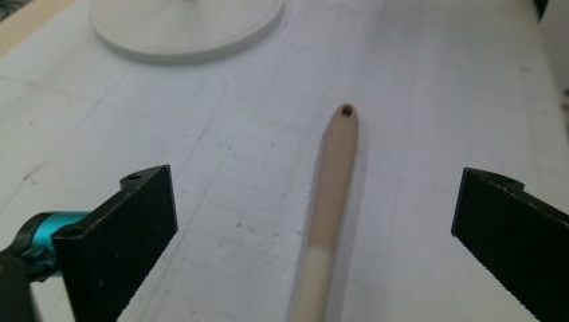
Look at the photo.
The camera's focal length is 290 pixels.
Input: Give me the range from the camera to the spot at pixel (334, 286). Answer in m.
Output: 0.170 m.
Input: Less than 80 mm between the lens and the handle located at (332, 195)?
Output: No.
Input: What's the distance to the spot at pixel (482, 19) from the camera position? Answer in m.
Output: 0.314 m.
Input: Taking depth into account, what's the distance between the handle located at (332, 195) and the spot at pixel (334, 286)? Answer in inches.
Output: 2.1 in.
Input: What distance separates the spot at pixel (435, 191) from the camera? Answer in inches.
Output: 8.0 in.
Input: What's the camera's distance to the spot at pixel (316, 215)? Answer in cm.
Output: 18.3 cm.
